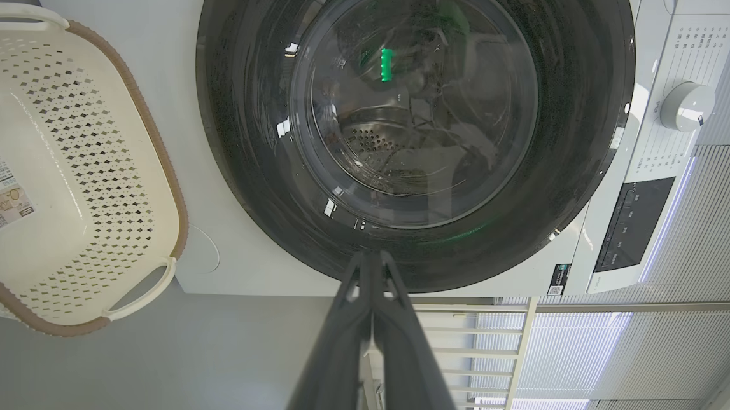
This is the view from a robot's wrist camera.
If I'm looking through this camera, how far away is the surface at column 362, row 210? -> 41.3 centimeters
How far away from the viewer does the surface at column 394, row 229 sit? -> 40.4 centimeters
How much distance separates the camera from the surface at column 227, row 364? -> 71.2 centimeters
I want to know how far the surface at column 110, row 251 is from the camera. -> 39.8 centimeters
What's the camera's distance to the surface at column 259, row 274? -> 50.2 centimeters
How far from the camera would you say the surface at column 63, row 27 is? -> 27.6 centimeters
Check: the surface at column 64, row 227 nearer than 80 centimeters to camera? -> Yep
